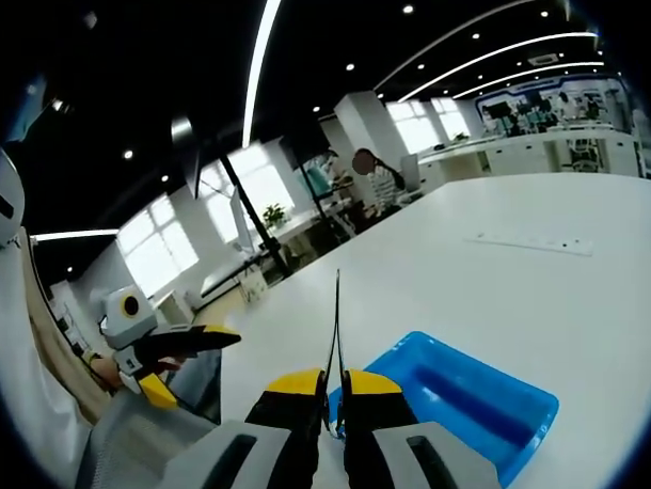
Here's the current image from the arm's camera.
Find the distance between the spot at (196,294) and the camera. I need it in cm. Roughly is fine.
approx. 383 cm
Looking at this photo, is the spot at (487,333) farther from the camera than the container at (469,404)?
yes
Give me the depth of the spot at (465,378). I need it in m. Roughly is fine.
approx. 0.14 m
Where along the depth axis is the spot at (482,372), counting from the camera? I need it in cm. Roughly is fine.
approx. 12 cm
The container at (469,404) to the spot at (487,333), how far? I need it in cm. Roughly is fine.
approx. 10 cm
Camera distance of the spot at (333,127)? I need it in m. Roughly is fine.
approx. 4.50 m
